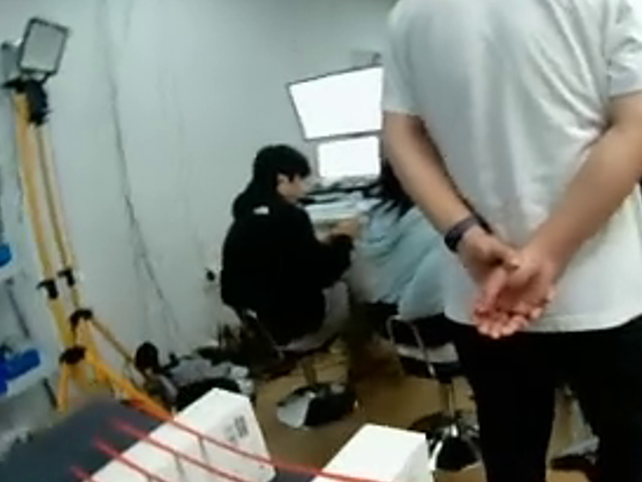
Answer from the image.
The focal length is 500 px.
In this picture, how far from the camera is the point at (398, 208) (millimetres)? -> 1382 millimetres
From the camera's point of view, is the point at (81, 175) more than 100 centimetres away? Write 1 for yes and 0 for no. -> 1
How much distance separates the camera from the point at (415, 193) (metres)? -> 0.807 metres
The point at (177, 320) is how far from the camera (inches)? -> 115.2 inches
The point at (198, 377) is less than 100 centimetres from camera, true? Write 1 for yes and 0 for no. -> 0
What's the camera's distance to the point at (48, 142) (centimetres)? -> 207.5 centimetres
